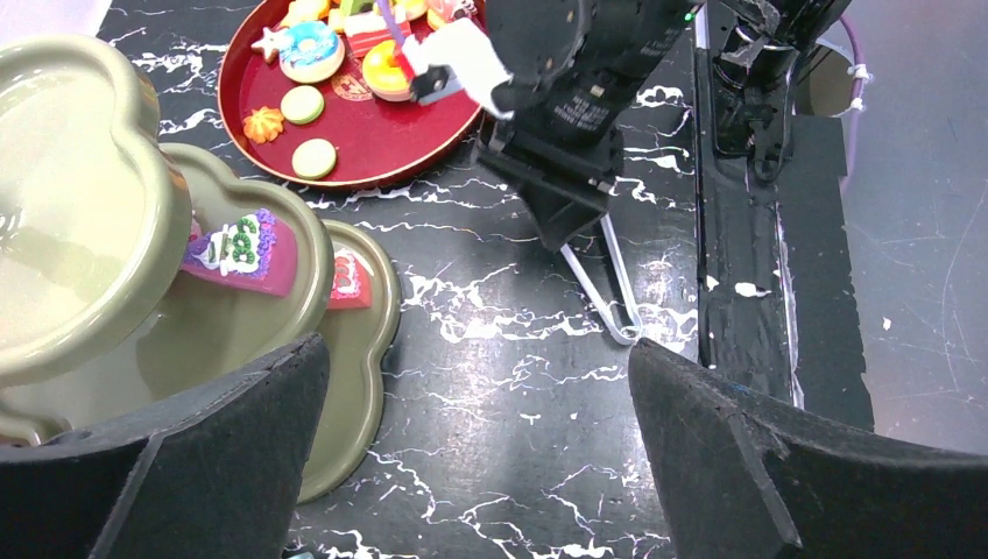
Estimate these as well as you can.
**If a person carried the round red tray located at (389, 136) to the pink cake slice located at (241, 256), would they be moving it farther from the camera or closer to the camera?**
closer

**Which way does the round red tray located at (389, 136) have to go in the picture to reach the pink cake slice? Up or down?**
down

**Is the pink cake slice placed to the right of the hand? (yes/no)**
No

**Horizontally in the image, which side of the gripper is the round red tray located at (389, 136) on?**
left

